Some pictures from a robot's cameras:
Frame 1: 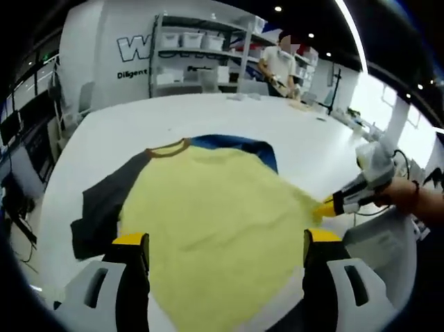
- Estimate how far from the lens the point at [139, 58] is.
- 1.64 metres.
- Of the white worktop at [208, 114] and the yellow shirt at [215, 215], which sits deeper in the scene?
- The white worktop.
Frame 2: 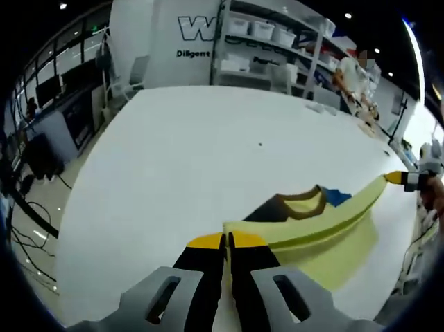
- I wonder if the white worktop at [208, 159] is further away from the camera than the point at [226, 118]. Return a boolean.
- False
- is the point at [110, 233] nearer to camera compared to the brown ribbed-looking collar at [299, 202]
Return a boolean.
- True
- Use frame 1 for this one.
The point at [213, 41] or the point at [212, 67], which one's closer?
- The point at [213, 41].
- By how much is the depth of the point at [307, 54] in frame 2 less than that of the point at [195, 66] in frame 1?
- 0.58 metres.
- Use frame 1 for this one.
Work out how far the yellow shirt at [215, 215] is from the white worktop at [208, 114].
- 0.53 metres.
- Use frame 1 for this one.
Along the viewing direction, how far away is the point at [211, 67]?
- 2.49 metres.
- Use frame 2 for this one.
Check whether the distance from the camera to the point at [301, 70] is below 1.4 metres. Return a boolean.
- False
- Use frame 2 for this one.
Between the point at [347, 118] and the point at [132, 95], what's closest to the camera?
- The point at [347, 118].
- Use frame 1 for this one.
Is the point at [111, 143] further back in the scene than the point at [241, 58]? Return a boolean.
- False
